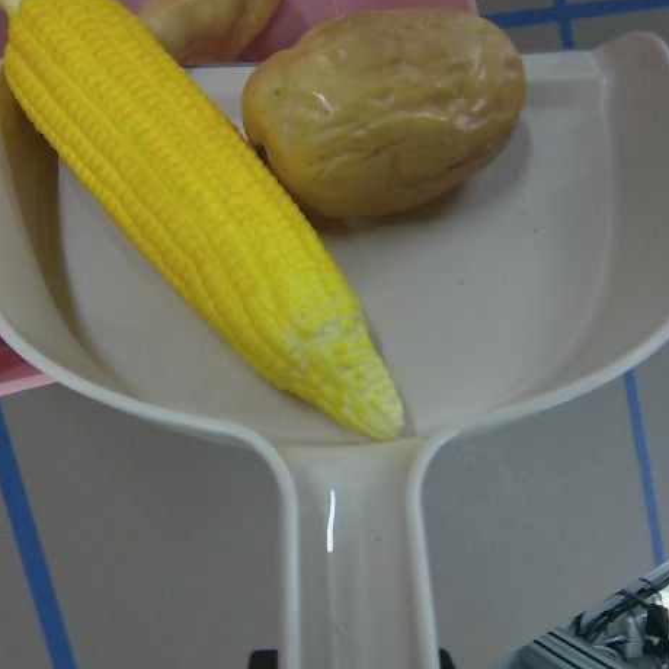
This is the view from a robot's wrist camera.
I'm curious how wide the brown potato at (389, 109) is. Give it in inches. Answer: 3.3 in.
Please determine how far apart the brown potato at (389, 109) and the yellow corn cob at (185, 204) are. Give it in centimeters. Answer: 6.5 cm.
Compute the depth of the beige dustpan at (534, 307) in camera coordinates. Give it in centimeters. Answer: 20.7 cm.
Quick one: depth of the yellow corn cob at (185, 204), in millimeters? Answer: 185 mm.
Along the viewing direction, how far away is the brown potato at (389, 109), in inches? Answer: 7.7 in.
